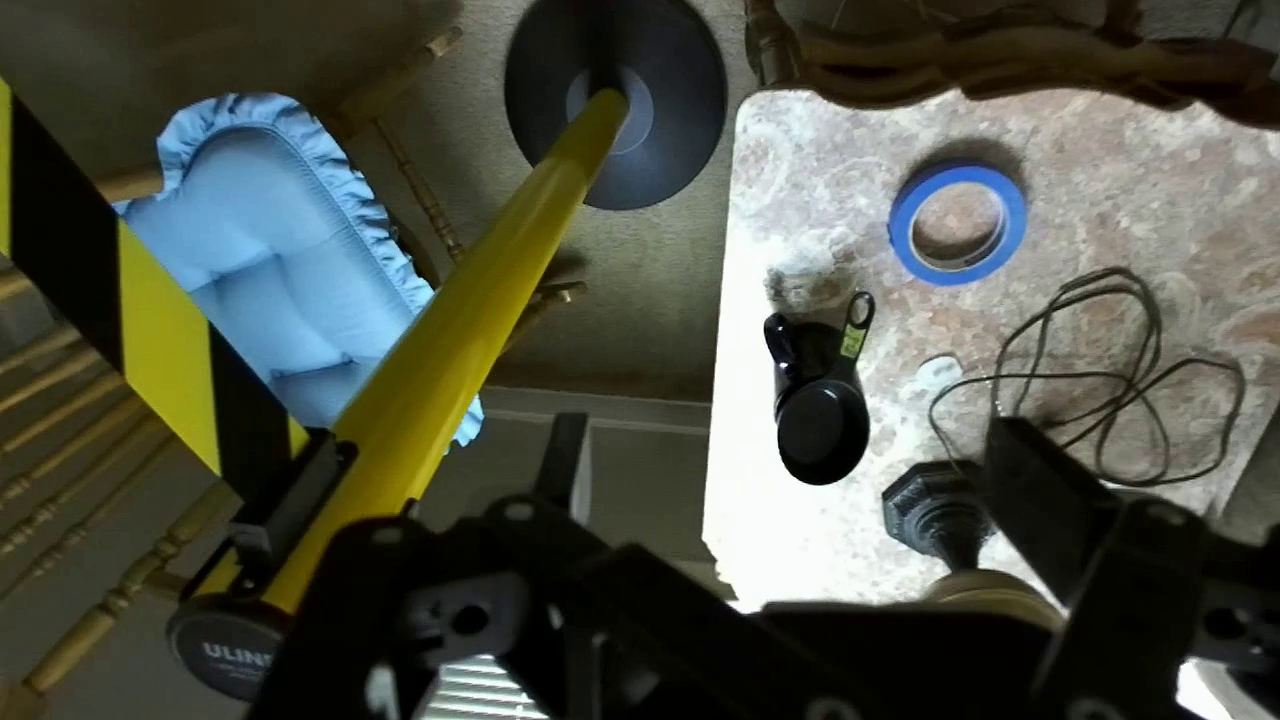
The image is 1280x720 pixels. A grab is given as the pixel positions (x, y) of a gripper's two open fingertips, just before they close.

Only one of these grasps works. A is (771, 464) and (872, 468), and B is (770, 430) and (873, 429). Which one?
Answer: B

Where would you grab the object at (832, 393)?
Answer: [[768, 399], [870, 389]]

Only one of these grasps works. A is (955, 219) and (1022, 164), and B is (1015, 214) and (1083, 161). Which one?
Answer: A

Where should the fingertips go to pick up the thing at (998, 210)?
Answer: [[959, 217], [1025, 176]]

